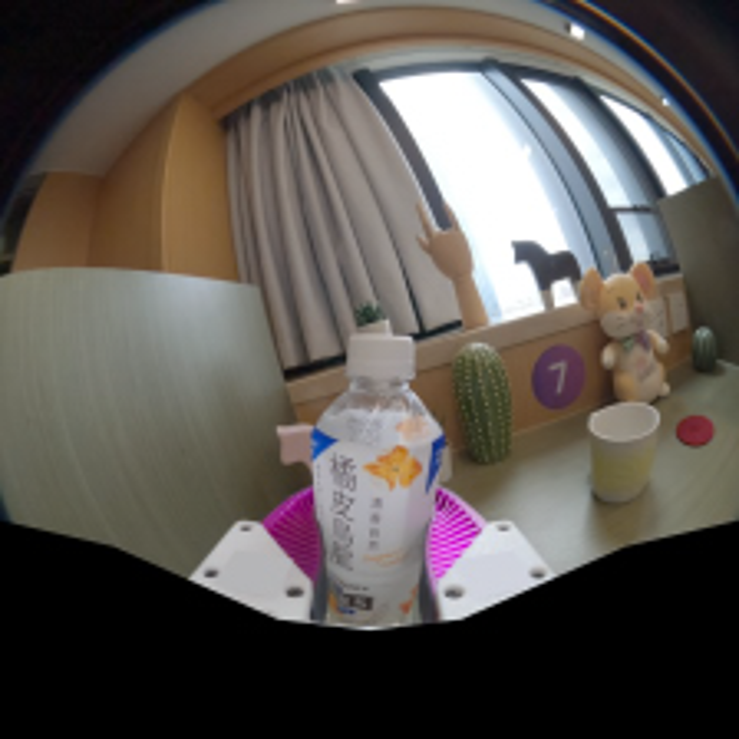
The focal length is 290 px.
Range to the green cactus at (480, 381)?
381 mm, roughly.
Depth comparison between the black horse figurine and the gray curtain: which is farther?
Farther: the gray curtain
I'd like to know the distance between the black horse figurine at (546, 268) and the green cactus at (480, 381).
My estimate is 312 mm.
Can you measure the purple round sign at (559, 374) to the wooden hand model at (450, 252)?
Roughly 315 mm in a straight line.
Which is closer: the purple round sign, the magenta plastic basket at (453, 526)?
Going with the magenta plastic basket.
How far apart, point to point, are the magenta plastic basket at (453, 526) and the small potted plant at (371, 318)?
Roughly 435 mm.
